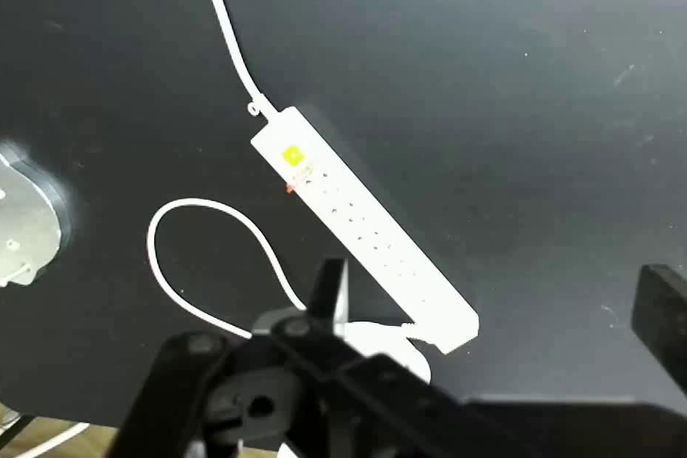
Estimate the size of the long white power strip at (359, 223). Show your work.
Real span ≈ 32.4 cm
Edges: (269, 121), (465, 342)
Apparent span = √((465 - 269)² + (342 - 121)²) = 295 px
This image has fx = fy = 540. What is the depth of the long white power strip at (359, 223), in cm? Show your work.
Distance = focal length × real span / apparent span = 540 × 32.4 / 295 = 59.3 cm
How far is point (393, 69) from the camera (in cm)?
54.5
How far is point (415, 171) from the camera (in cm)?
58.4
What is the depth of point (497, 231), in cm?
59.6
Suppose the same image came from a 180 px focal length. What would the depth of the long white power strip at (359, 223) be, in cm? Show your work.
Distance = focal length × real span / apparent span = 180 × 32.4 / 295 = 19.8 cm
